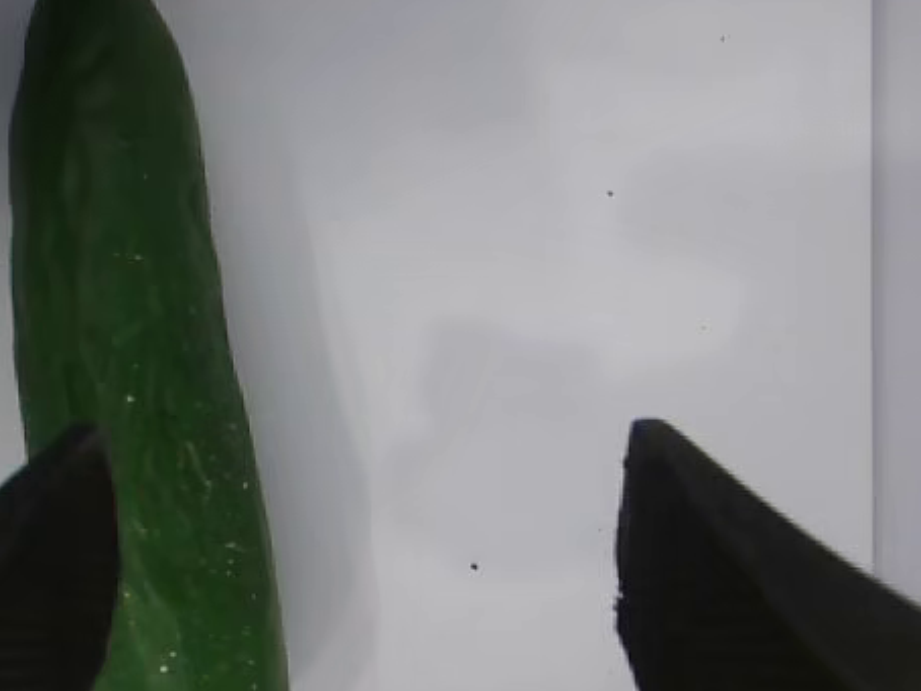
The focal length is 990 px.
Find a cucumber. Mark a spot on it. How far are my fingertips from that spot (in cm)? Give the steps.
Where the fingertips would meet: pixel (366, 489), depth ≈ 12.1 cm
Cucumber: pixel (138, 402), depth ≈ 16.7 cm
Forward = object depth - fingertip depth = 16.7 - 12.1 = 4.6 cm
Right of the fingertips ≈ -3.9 cm
Down from the fingertips ≈ -0.5 cm
Distance = √(forward² + right² + down²) = √(4.6² + (-3.9)² + (-0.5)²) = 6.1 cm
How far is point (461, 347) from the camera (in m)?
0.239
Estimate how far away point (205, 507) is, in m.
0.172
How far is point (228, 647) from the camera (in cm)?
17.3
